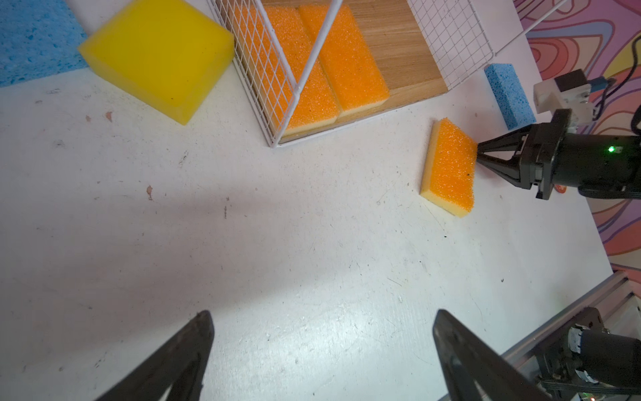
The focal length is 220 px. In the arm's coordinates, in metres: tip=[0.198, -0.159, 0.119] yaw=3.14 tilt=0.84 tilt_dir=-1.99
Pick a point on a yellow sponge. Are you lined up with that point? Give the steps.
Yellow sponge: pixel (159, 50)
Spot straight below the gripper: (266, 296)
Offset right in the picture ≈ -0.100 m
Offset up in the picture ≈ 0.176 m
Picture right, in the arm's axes = (cos(yaw), sin(yaw)) = (cos(3.14), sin(3.14)) = (-1.000, 0.002)
Picture up, in the arm's axes = (-sin(yaw), cos(yaw)) = (-0.002, -1.000)
Move = offset right × picture right + offset up × picture up = -0.100 × (-1.000, 0.002) + 0.176 × (-0.002, -1.000) = (0.100, -0.176) m
New position = tip + move = (0.198, -0.159) + (0.100, -0.176) = (0.298, -0.335) m
Distance to move = √(0.100² + (-0.176)²) = 0.202 m
Lined up (within 0.02 m)? 0.202 ≥ 0.02, so no
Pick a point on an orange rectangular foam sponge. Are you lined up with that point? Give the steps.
Orange rectangular foam sponge: pixel (448, 174)
Spot straight below the gripper: (266, 296)
Offset right in the picture ≈ 0.221 m
Offset up in the picture ≈ 0.129 m
Picture right, in the arm's axes = (cos(yaw), sin(yaw)) = (cos(3.14), sin(3.14)) = (-1.000, 0.002)
Picture up, in the arm's axes = (-sin(yaw), cos(yaw)) = (-0.002, -1.000)
Move = offset right × picture right + offset up × picture up = 0.221 × (-1.000, 0.002) + 0.129 × (-0.002, -1.000) = (-0.221, -0.129) m
New position = tip + move = (0.198, -0.159) + (-0.221, -0.129) = (-0.023, -0.288) m
Distance to move = √((-0.221)² + (-0.129)²) = 0.256 m
Lined up (within 0.02 m)? 0.256 ≥ 0.02, so no
